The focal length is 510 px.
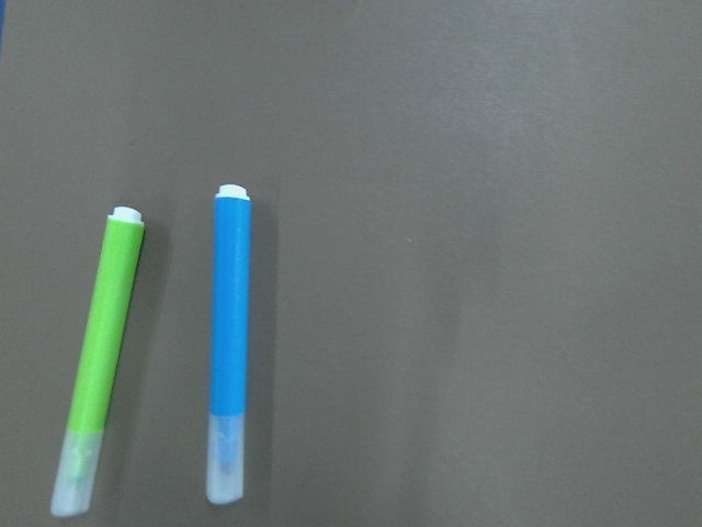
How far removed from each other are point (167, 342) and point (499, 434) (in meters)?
0.154

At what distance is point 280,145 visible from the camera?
232 millimetres

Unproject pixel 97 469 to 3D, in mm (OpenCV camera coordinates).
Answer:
(-115, 94, 229)

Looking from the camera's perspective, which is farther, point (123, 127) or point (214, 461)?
point (123, 127)

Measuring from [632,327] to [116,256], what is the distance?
22.6 centimetres

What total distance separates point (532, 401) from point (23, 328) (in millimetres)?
233

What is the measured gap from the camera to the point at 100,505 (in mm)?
227

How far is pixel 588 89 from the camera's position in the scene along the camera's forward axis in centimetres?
22.6

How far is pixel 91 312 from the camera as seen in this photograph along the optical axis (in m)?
0.220

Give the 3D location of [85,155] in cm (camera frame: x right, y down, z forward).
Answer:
(-12.5, -5.0, 23.6)

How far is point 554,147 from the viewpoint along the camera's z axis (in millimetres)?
226

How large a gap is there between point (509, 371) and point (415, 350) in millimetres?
42

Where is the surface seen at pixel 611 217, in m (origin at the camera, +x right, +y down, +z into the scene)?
(0.115, -0.019, 0.223)

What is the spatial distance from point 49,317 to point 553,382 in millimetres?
230

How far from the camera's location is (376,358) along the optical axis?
0.225 metres

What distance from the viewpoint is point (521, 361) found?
0.222 m

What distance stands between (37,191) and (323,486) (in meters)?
0.189

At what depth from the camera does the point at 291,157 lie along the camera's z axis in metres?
0.232

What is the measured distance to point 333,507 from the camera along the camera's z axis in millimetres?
223
